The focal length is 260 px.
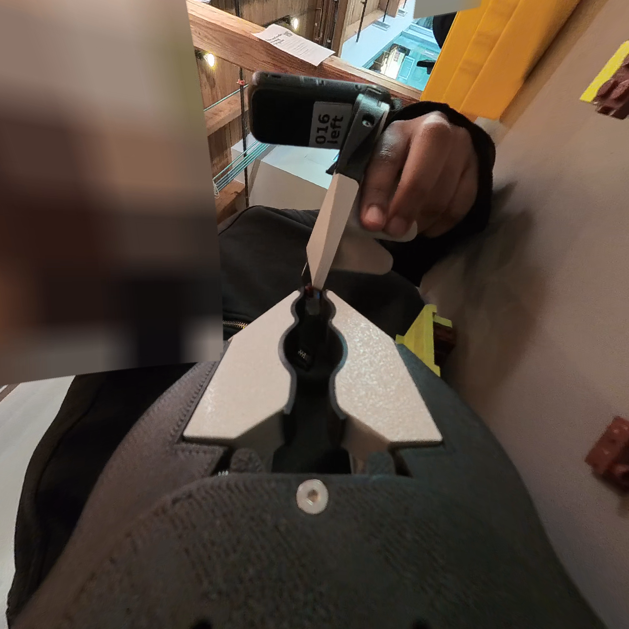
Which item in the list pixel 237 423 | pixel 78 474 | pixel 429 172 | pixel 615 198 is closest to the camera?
pixel 237 423

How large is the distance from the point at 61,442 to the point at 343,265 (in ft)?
0.866

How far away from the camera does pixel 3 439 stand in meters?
2.068

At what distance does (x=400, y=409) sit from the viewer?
7.1 centimetres

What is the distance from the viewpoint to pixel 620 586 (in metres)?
0.061

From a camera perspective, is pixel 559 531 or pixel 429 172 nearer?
pixel 559 531

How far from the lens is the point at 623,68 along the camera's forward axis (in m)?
0.087

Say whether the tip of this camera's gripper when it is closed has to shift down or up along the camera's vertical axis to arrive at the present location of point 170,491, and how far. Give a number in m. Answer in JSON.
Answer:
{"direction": "down", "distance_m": 0.051}

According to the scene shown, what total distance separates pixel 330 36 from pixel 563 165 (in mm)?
6421

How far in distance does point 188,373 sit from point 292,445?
0.480ft

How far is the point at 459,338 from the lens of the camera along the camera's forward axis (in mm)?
182

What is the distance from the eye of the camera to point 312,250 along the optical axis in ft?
0.494

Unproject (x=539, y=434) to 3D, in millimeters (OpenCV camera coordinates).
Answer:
(82, 43, 96)

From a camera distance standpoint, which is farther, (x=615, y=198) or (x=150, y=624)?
(x=615, y=198)

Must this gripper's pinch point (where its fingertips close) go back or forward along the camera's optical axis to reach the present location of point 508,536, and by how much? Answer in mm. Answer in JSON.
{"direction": "back", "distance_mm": 104}

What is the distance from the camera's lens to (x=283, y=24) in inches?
147.68

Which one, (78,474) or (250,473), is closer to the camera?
(250,473)

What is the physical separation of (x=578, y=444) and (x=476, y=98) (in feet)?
1.335

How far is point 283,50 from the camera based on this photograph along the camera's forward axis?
155.9cm

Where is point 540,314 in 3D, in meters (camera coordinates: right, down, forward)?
(0.104, 0.000, 0.121)

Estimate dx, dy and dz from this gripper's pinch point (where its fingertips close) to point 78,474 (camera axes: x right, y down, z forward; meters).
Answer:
(-0.177, 0.134, 0.046)

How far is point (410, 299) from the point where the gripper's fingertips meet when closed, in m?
0.158

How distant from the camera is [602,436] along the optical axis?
0.243 ft

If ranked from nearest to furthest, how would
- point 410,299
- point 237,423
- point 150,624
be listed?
1. point 150,624
2. point 237,423
3. point 410,299

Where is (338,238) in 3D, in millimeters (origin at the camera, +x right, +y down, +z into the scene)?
(13, -41, 143)

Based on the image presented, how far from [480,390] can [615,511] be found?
7.1cm

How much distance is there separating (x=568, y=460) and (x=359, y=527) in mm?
81
